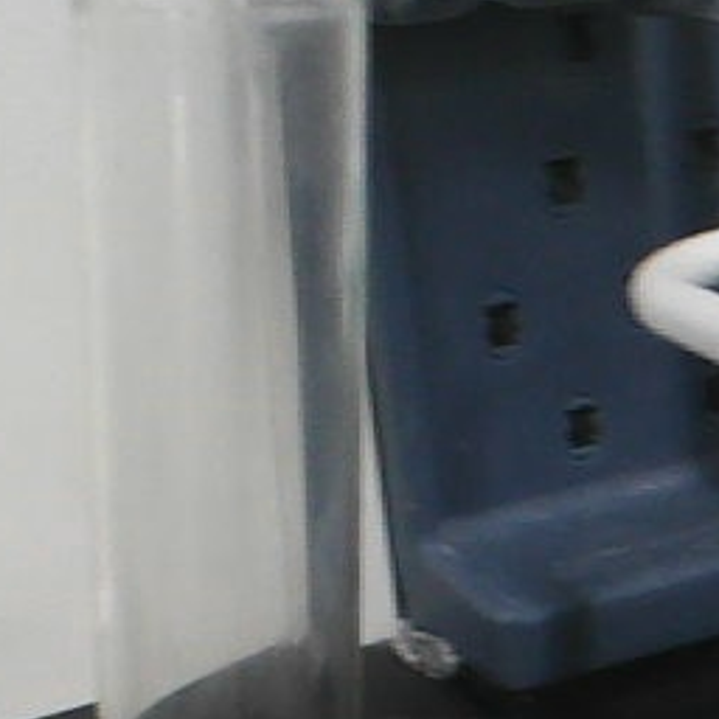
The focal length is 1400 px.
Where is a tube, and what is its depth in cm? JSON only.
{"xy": [226, 80], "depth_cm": 9.3}
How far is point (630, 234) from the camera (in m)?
0.612
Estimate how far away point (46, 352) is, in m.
0.588
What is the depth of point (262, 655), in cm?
10.0
